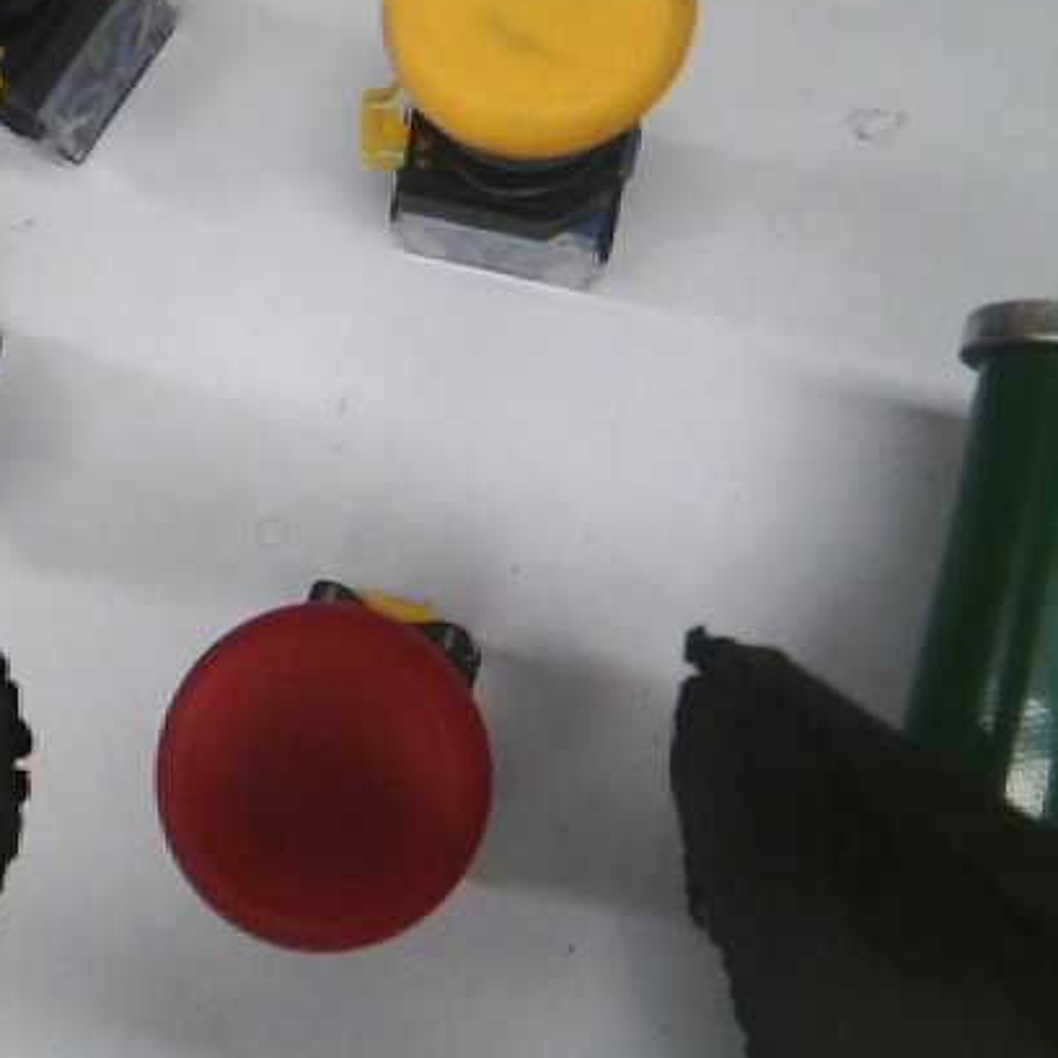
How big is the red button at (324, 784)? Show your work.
Actual span ≈ 3.8 cm
Opposite edges: (324, 604), (324, 948)
Span in the image = 948 - 604 = 344 px
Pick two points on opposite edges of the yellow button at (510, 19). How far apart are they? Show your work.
Actual span ≈ 3.8 cm
Opposite edges: (384, 19), (694, 19)
Span in the image = 694 - 384 = 310 px
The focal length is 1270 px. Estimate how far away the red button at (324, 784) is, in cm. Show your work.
Distance = focal length × actual span / span in the image = 1270 × 3.8 / 344 = 14.0 cm
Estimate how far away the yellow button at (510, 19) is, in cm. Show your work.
Distance = focal length × actual span / span in the image = 1270 × 3.8 / 310 = 15.6 cm
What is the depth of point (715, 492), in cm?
21.8
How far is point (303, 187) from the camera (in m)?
0.233
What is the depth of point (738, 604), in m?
0.215
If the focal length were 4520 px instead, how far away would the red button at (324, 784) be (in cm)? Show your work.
Distance = focal length × actual span / span in the image = 4520 × 3.8 / 344 = 49.9 cm
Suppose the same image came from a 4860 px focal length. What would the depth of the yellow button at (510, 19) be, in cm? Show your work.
Distance = focal length × actual span / span in the image = 4860 × 3.8 / 310 = 59.6 cm
